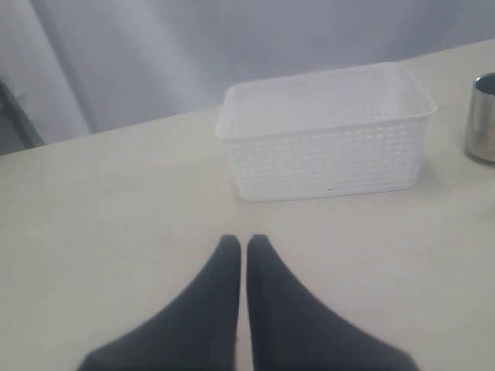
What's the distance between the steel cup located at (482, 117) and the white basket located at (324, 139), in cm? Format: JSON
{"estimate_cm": 16.6}

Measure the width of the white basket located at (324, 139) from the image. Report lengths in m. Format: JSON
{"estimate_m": 0.195}

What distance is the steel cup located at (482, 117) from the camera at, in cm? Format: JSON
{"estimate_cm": 39.0}

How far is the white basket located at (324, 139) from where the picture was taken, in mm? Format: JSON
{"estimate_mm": 369}

